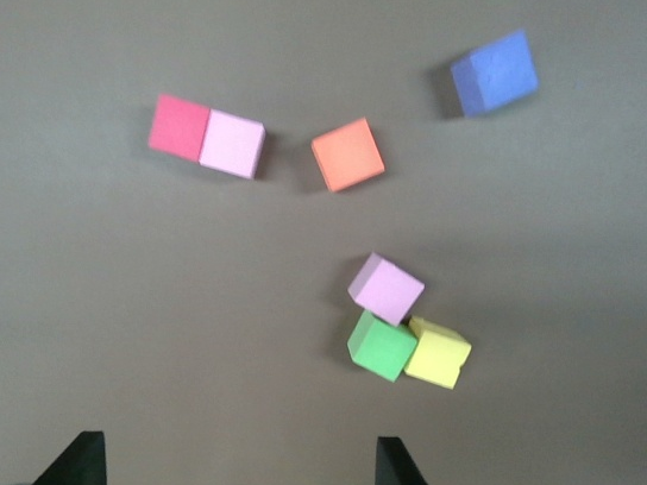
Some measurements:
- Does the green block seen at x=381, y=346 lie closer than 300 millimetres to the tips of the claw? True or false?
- False
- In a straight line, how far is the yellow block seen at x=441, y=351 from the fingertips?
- 44.4 centimetres
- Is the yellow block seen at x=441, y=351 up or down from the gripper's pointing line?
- Down
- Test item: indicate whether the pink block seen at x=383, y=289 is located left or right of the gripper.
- Right
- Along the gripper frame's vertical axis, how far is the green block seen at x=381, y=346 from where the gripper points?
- Down: 4.6 centimetres
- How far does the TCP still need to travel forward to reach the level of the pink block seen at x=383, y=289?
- 38.1 centimetres
